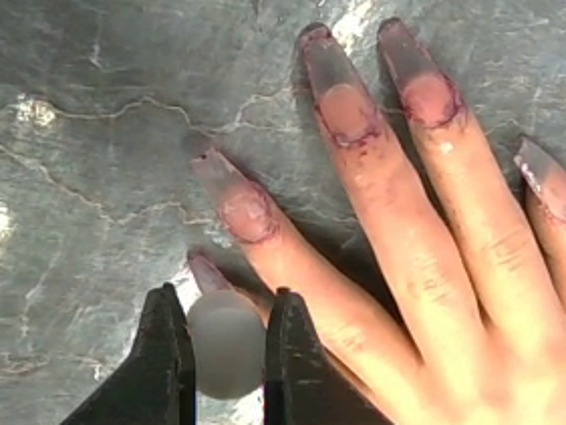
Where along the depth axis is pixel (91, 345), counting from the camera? Approx. 194 millimetres.
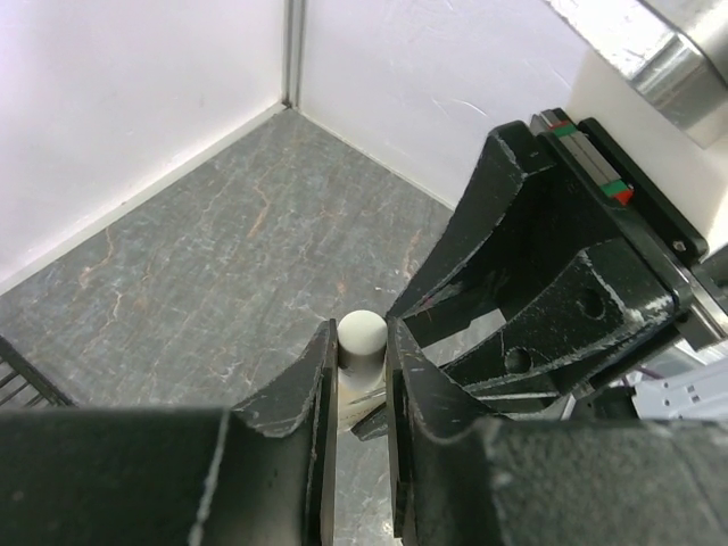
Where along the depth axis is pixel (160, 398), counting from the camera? Approx. 550 millimetres.
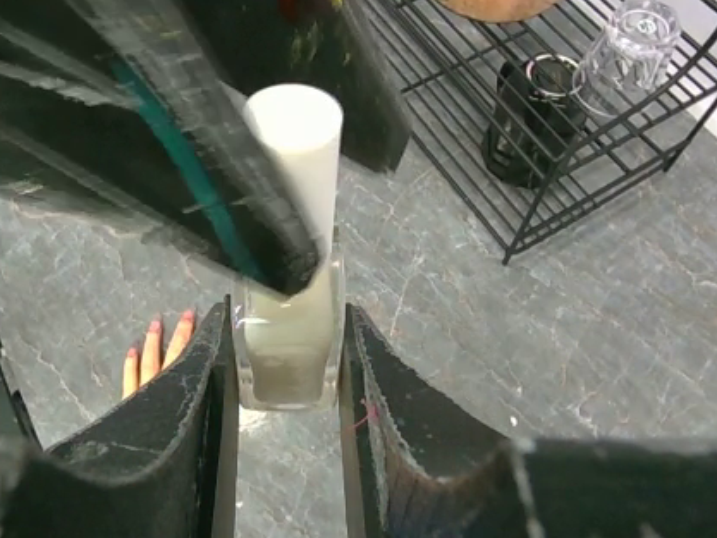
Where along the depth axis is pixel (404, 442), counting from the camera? Approx. 86 millimetres.
